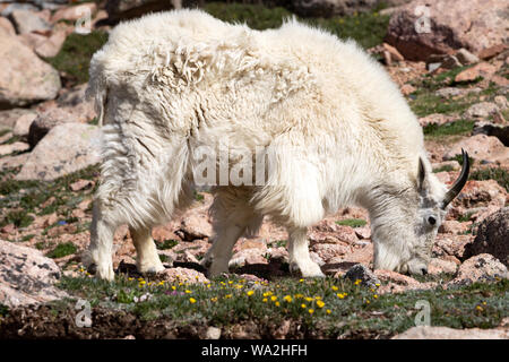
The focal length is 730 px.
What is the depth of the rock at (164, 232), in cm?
1068.0
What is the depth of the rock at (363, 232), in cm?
1016.4
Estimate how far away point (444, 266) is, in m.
8.23
